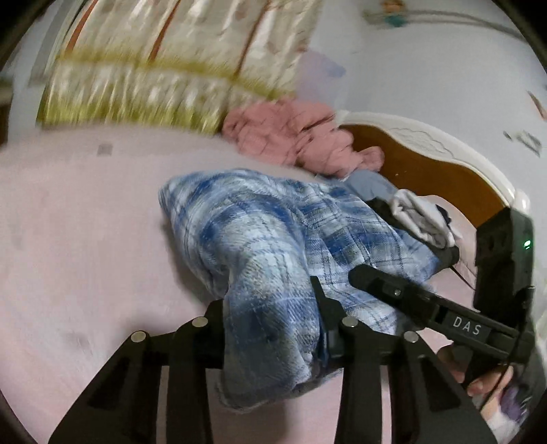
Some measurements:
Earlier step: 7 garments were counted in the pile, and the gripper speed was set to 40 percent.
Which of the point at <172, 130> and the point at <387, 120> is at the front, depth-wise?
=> the point at <172, 130>
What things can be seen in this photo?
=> Plaid cloth, pink cloth, other fabrics, curtains, curved brown panel, gripper, a hand
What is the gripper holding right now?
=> A blue and white plaid cloth
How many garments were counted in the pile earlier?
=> 7 garments were counted in the pile.
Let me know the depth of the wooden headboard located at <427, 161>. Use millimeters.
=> Looks like 880 mm.
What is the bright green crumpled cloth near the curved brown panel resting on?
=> The crumpled cloth there is pink, not green; it rests on the pale pink surface
